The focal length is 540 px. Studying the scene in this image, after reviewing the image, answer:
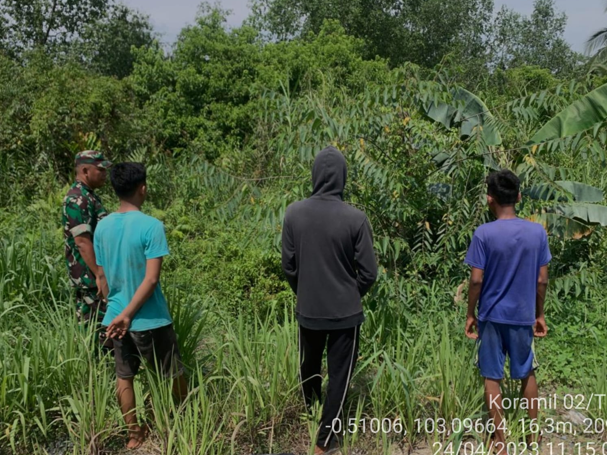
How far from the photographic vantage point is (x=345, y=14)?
24.9 m

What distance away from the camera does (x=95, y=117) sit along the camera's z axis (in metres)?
9.86

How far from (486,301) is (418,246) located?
1.94 metres

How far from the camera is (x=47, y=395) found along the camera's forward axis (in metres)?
3.31

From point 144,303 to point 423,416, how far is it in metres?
1.80

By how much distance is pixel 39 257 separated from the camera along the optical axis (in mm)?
5161

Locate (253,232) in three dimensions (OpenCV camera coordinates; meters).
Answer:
(-0.52, 0.05, 5.57)

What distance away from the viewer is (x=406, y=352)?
3980 millimetres

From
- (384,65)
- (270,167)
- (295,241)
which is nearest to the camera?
(295,241)

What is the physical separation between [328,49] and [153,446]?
11630 millimetres

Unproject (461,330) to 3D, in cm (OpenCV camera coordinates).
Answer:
(127, 83, 431)

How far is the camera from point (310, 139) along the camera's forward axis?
4.64 metres

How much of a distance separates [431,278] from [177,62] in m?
9.17

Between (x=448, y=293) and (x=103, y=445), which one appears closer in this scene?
(x=103, y=445)

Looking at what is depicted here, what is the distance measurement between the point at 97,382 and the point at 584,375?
3197mm

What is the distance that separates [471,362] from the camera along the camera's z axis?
3.31m

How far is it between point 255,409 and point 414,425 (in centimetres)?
95

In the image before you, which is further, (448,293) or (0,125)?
(0,125)

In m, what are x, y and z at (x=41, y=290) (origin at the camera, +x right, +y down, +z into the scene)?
(-2.30, 0.55, 4.76)

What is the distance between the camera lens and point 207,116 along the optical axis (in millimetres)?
11853

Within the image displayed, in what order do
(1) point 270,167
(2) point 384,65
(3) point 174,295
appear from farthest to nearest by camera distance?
(2) point 384,65, (1) point 270,167, (3) point 174,295

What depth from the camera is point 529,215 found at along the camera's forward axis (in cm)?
511

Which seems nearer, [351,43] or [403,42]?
[351,43]
